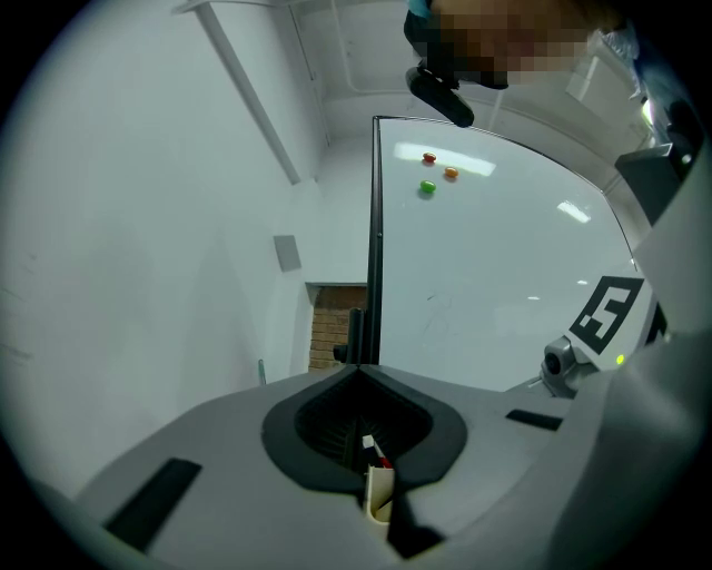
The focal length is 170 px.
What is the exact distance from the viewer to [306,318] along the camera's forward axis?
1.021 metres

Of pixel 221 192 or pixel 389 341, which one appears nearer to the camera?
pixel 389 341

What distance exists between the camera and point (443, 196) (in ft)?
0.850

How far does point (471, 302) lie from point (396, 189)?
22.1 centimetres

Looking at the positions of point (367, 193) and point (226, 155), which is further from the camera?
point (367, 193)

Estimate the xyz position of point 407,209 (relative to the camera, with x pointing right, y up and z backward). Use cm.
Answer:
(8.4, 12.2, -25.4)

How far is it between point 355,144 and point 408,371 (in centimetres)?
198.8

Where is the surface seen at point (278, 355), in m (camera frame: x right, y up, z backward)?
(-0.432, -0.396, -0.843)

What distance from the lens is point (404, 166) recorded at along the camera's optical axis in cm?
28.9

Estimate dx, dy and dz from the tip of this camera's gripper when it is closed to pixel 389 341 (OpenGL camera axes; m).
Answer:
(0.033, -0.016, -0.088)

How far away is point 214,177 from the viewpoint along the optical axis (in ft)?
1.577

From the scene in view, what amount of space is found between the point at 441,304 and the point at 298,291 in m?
0.867

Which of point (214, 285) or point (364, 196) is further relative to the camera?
point (364, 196)

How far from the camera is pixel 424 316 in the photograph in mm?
203

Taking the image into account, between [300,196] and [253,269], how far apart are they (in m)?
0.619

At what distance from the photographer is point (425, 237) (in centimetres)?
23.7

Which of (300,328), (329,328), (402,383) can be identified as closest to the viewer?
(402,383)

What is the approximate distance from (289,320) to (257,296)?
0.221m

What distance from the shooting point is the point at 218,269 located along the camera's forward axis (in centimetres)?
56.1

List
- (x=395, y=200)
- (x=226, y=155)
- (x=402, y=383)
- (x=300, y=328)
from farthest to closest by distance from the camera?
(x=300, y=328), (x=226, y=155), (x=395, y=200), (x=402, y=383)

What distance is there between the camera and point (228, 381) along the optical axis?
558 mm

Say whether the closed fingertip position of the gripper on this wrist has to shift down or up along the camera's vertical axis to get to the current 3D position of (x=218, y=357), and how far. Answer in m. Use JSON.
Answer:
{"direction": "down", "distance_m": 0.243}

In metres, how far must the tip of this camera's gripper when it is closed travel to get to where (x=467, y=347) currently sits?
0.158

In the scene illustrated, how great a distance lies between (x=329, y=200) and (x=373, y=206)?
3.638ft

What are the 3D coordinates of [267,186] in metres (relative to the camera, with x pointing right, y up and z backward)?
(-0.510, 0.564, -0.817)

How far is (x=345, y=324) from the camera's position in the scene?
1054 mm

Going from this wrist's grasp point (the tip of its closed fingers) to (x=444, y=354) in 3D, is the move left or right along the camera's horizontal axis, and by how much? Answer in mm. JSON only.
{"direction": "right", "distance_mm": 102}
